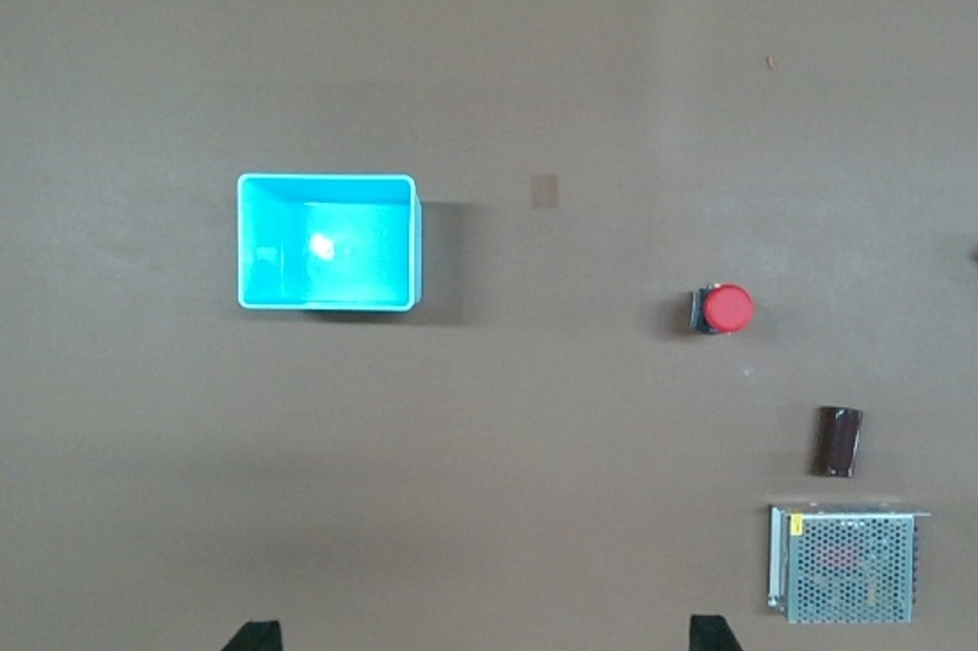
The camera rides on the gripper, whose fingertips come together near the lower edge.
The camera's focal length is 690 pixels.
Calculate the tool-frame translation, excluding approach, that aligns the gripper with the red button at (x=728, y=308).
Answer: right 16.2 cm; up 8.0 cm
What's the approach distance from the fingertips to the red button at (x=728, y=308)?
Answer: 38.6 cm
